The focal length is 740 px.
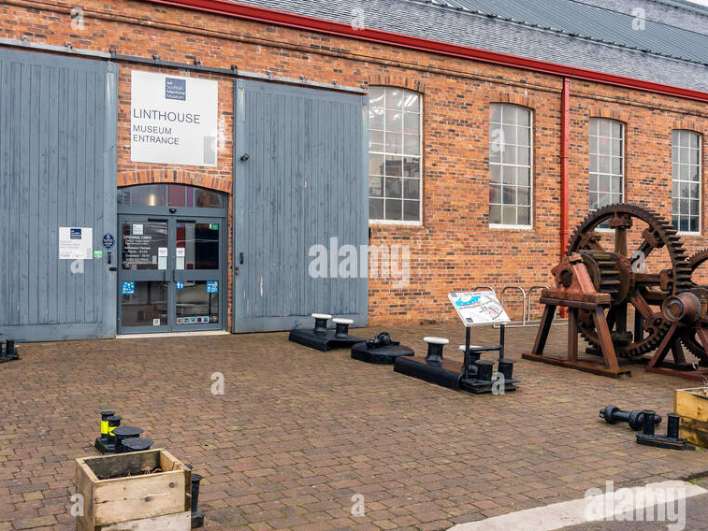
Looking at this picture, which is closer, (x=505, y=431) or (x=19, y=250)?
(x=505, y=431)

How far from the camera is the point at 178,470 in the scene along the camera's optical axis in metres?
4.02

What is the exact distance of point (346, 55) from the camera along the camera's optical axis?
1463 centimetres

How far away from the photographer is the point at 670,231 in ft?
34.6

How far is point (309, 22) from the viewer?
14143 mm

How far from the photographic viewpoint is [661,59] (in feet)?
65.2

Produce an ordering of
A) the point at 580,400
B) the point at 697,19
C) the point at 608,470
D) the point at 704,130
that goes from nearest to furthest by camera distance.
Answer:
the point at 608,470
the point at 580,400
the point at 704,130
the point at 697,19

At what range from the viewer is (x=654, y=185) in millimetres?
18574

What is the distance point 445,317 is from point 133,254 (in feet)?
21.3

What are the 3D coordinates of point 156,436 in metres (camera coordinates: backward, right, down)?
(-6.40, -1.73, 1.49)

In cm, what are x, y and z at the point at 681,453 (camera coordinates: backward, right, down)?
(-635, 286, 165)

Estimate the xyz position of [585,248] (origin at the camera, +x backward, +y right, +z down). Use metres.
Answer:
(-11.91, 3.73, -0.27)

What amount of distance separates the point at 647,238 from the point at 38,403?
8.47 metres

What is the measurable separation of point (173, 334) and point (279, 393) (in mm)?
5006

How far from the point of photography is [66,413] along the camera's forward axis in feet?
23.4

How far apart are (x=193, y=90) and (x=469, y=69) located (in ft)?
20.1

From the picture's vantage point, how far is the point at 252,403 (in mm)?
7851

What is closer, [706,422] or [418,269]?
[706,422]

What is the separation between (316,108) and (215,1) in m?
2.56

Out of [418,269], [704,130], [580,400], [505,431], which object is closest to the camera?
[505,431]

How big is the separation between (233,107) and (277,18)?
75.7 inches

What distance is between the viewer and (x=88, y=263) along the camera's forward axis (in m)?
12.1

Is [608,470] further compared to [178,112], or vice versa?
[178,112]
